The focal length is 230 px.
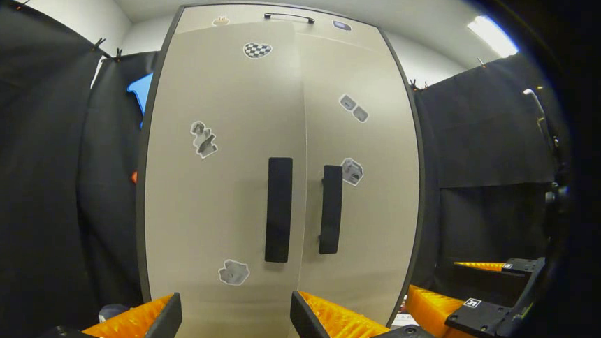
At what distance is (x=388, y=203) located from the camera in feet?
0.860

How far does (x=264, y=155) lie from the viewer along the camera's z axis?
0.221m

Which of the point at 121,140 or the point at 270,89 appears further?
the point at 121,140

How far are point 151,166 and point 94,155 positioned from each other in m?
0.678

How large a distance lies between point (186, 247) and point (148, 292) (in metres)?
0.083

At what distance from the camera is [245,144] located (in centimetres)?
21.9

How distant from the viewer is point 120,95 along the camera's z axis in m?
0.650

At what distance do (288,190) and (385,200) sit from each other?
12.6 centimetres

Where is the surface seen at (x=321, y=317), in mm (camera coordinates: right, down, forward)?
(17, 91, 98)

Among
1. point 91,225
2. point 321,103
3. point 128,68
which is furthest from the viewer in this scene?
point 128,68

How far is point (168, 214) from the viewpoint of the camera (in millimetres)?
192

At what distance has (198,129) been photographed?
0.211 metres

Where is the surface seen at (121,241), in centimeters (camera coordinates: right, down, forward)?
(-64.7, 28.9, 58.1)

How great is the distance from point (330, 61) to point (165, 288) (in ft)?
1.235

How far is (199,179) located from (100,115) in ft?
2.595

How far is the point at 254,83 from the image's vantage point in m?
0.232

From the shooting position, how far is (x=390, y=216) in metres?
0.260

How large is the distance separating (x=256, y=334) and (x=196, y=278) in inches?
4.23

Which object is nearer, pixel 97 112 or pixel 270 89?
pixel 270 89

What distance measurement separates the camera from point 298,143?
0.231 m

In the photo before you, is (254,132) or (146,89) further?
(146,89)

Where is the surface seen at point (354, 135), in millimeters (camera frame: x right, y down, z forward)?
(66, -46, 262)

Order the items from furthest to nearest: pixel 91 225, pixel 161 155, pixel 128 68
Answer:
pixel 128 68 → pixel 91 225 → pixel 161 155
